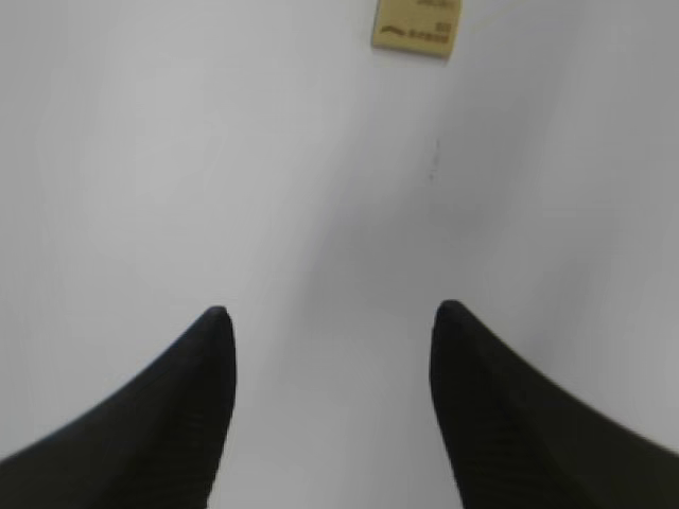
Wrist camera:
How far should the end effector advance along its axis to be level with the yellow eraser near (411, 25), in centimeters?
~12.5 centimeters.

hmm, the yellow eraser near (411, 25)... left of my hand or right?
Right.

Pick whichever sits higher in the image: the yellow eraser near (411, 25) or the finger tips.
The yellow eraser near (411, 25).

